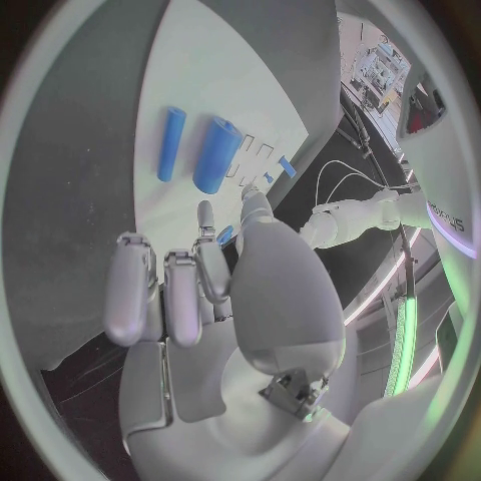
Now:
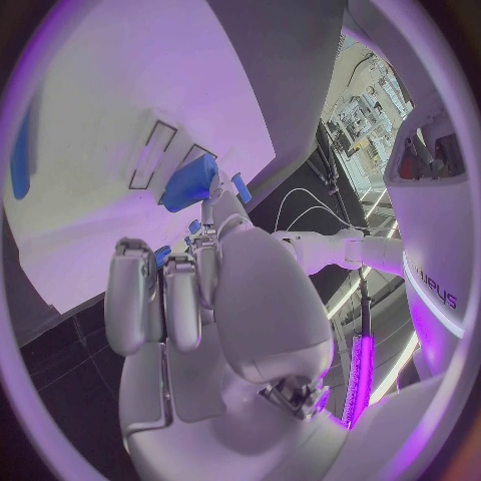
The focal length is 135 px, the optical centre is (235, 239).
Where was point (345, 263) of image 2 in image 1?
[384, 224]
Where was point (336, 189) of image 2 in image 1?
[369, 152]
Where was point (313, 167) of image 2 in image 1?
[344, 134]
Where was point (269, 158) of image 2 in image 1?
[303, 137]
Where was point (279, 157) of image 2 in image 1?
[311, 134]
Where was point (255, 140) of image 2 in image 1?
[292, 127]
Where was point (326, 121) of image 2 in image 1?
[349, 81]
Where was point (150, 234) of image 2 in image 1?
[222, 213]
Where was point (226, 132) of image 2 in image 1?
[275, 128]
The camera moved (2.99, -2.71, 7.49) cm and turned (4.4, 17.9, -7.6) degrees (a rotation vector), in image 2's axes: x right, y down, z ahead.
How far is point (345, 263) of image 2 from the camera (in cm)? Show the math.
Match in image 1: (384, 224)
Lens distortion: too large to triangulate
Estimated depth ≈ 39.1 cm
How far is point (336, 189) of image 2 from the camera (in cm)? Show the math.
Match in image 1: (369, 152)
Lens distortion: too large to triangulate
Estimated depth ≈ 57.7 cm
